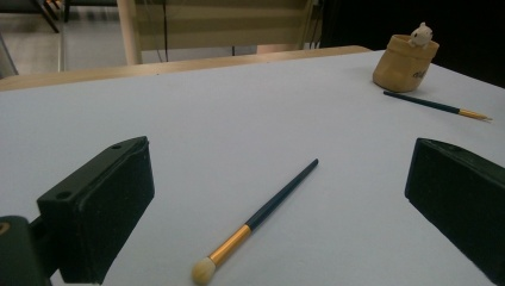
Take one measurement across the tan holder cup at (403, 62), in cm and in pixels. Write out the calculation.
Actual size ≈ 7.2 cm
Edges: (384, 52), (425, 73)
Apparent size = √((425 − 384)² + (73 − 52)²) = 46 px
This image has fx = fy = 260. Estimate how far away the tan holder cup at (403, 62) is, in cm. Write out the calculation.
Distance = focal length × actual size / apparent size = 260 × 7.2 / 46 = 40.7 cm
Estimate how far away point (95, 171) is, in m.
0.066
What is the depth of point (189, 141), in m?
0.262
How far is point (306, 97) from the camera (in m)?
0.377
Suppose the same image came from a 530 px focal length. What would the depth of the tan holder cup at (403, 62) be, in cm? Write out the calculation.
Distance = focal length × actual size / apparent size = 530 × 7.2 / 46 = 83.0 cm
